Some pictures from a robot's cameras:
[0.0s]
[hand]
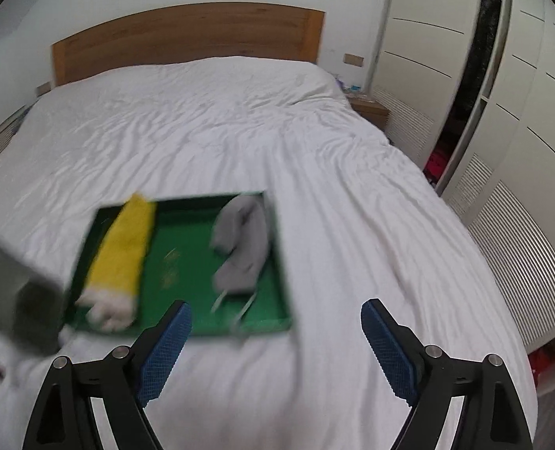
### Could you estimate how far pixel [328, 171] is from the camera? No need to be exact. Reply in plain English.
It's about 46 centimeters away.

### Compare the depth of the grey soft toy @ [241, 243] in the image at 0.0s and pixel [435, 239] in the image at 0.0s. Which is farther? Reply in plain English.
Pixel [435, 239] in the image at 0.0s, by depth.

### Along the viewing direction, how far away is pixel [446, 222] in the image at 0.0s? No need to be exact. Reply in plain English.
Roughly 38 centimeters.

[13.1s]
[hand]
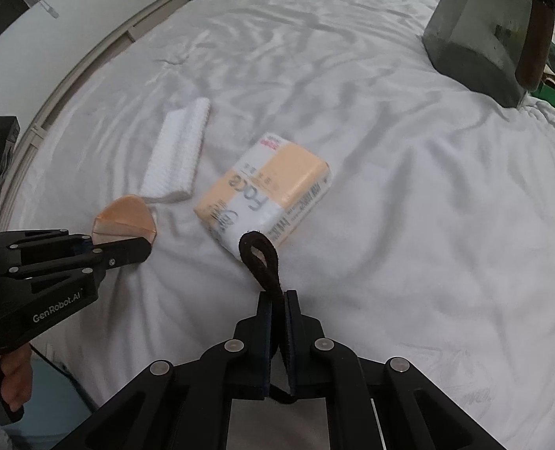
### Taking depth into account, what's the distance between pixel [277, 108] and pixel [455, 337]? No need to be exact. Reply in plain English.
It comes to 17 centimeters.

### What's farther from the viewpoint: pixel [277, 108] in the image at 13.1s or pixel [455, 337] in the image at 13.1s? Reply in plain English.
I think pixel [277, 108] in the image at 13.1s.

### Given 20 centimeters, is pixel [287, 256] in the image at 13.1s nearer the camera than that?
yes

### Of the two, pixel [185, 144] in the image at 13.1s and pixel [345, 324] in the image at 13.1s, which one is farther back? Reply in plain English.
Pixel [185, 144] in the image at 13.1s is further away.

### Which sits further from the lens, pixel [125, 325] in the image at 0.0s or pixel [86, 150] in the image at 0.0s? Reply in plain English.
Pixel [86, 150] in the image at 0.0s is further away.

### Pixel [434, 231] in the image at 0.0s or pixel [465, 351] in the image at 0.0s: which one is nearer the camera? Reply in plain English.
The nearer one is pixel [465, 351] in the image at 0.0s.

